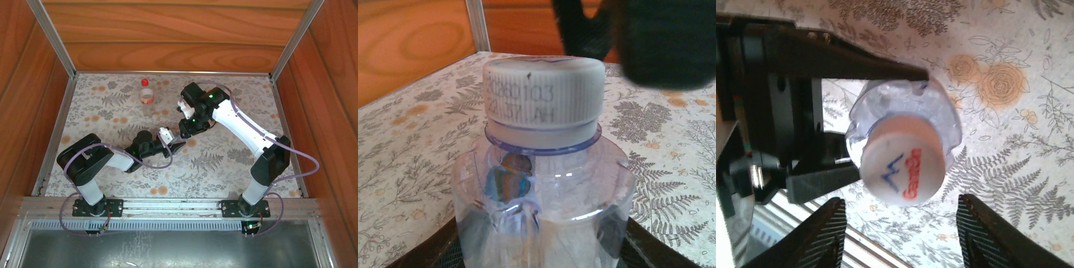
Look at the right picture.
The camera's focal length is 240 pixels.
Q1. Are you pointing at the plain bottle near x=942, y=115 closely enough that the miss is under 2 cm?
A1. Nope

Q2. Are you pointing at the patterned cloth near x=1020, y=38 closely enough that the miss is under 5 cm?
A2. Nope

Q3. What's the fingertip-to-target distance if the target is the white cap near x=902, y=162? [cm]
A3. 2.4 cm

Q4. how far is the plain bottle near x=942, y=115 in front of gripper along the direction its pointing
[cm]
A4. 2.7 cm

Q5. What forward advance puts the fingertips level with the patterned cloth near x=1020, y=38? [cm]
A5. 16.6 cm

